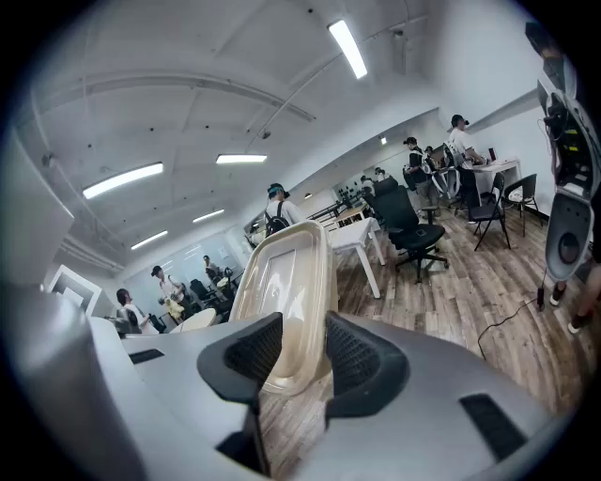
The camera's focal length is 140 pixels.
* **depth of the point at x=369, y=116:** 284.6 cm.
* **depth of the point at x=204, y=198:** 540.8 cm.
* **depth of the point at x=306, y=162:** 423.0 cm.
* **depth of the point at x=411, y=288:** 131.8 cm.
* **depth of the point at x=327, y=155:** 388.4 cm.
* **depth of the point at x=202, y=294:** 479.9 cm.
